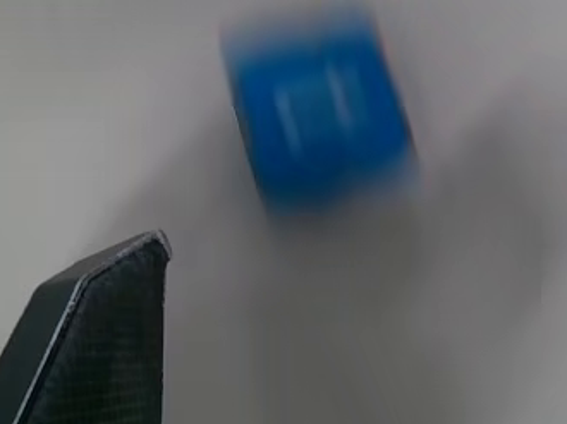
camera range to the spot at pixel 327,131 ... 12.3 cm
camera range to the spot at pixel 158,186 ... 12.8 cm
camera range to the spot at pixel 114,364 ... 8.1 cm
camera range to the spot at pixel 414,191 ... 13.3 cm
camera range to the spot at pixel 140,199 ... 12.7 cm
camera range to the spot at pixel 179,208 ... 12.8 cm
